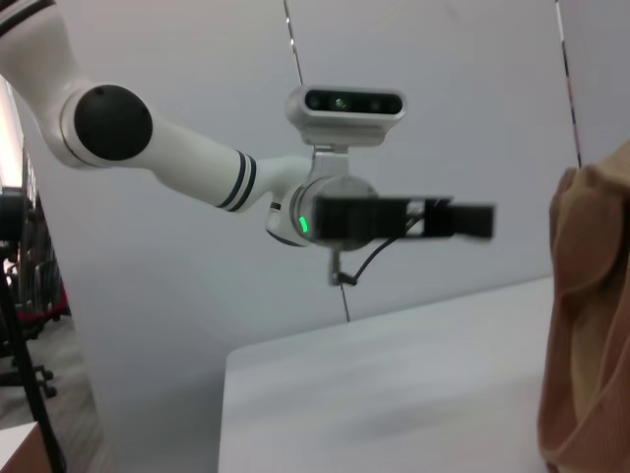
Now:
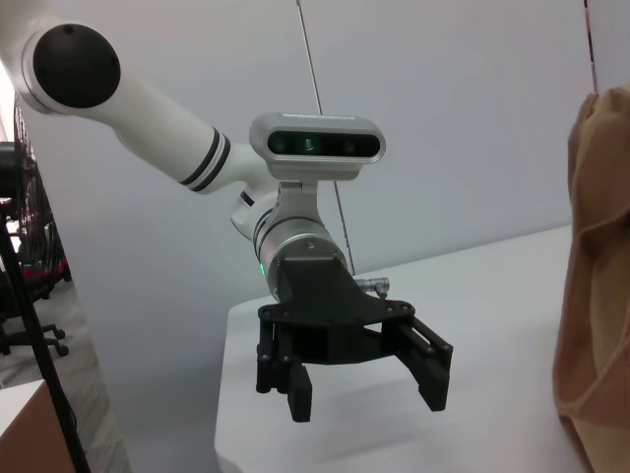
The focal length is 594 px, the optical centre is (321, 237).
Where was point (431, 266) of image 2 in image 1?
[424, 314]
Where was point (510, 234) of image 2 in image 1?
[499, 283]
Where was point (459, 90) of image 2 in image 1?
[449, 147]
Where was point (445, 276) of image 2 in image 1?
[437, 325]
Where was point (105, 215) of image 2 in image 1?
[109, 261]
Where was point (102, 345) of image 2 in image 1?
[101, 389]
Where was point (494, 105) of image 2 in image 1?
[483, 162]
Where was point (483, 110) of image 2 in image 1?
[473, 166]
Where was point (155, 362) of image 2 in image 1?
[152, 406]
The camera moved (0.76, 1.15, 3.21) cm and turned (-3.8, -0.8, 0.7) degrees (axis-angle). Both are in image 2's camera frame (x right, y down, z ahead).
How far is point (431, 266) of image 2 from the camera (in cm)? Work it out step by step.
Same point in image 1: (424, 314)
Lens distortion: small
Corrected for the turn = (424, 314) rotated by (3.8, 0.8, -0.7) degrees = (433, 273)
Shift in y = 273 - 266 = 7 px, too small to triangulate
Depth by eye: about 83.2 cm
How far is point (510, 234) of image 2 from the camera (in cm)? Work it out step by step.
Same point in image 1: (499, 283)
Lens distortion: small
Corrected for the turn = (499, 283) rotated by (3.8, 0.8, -0.7) degrees = (508, 241)
Shift in y = 241 - 234 = 7 px, too small to triangulate
Depth by eye: about 89.6 cm
